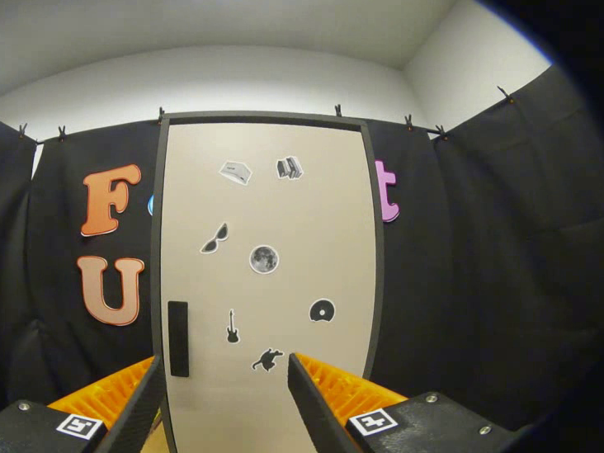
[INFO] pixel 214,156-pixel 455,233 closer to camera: pixel 214,156
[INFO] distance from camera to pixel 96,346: 66.4 centimetres
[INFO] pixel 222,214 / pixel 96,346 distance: 82.7 centimetres
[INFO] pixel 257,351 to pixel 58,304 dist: 86.8 centimetres
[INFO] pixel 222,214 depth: 39.2 centimetres
